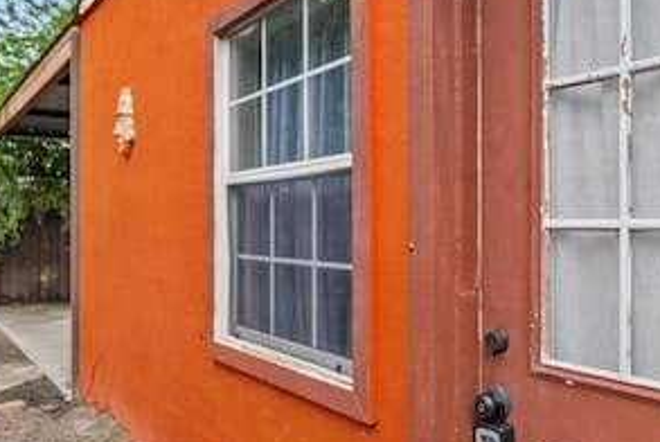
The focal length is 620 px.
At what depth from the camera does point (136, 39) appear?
3.75 m

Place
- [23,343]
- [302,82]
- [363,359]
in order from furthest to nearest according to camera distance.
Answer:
[23,343], [302,82], [363,359]

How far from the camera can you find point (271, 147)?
99.8 inches

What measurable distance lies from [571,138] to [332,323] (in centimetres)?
110

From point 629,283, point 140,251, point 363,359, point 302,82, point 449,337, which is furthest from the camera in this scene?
point 140,251

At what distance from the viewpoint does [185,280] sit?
312 centimetres

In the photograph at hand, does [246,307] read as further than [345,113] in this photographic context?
Yes

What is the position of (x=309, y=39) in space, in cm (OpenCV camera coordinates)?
(-7, -66, 227)

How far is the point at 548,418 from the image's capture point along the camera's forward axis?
1.41 metres

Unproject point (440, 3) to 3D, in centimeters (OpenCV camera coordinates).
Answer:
(28, -55, 156)

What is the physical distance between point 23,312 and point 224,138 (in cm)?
918

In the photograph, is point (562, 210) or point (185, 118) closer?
point (562, 210)

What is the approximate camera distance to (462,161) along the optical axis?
5.14ft

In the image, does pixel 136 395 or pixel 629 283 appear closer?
pixel 629 283

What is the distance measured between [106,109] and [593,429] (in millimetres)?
3834

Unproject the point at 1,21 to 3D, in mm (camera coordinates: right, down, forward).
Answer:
(-5652, -3431, 11158)

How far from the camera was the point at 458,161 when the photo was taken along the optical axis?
156cm

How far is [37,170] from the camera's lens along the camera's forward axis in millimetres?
11196

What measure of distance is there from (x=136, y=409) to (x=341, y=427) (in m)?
2.23

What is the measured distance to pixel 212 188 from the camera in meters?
2.77

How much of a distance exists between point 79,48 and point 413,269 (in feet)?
13.5

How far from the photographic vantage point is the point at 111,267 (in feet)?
14.0

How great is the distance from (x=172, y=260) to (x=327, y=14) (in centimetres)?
164
